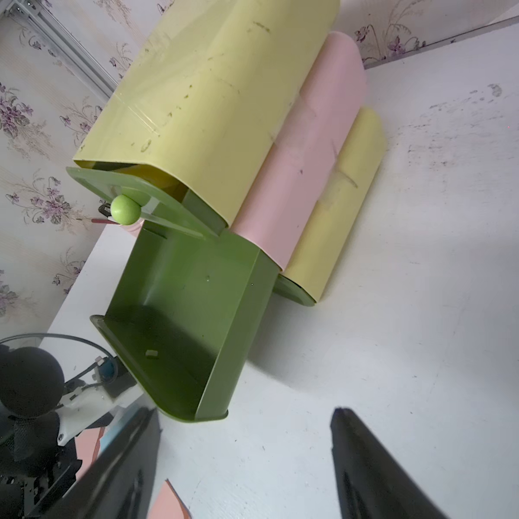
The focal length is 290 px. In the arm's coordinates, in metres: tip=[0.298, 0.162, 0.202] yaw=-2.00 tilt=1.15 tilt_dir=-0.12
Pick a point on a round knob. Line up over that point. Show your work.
Round knob: at (124, 206)
Spot straight below the gripper: (379, 453)
Gap right in the image ≈ -0.112 m
Gap up in the image ≈ 0.149 m
Image right, in the arm's axes = (cos(yaw), sin(yaw)) = (cos(-2.00), sin(-2.00)) = (-0.416, -0.909)
Image up, in the arm's axes = (-sin(yaw), cos(yaw)) = (0.909, -0.416)
Move = gap right × image right + gap up × image up = -0.112 × (-0.416, -0.909) + 0.149 × (0.909, -0.416) = (0.182, 0.040) m
Goal = tip + move = (0.298, 0.162) + (0.182, 0.040) = (0.480, 0.202) m
Distance to move = √(0.182² + 0.040²) = 0.186 m
Already lined up (within 0.02 m)? 0.186 ≥ 0.02, so no
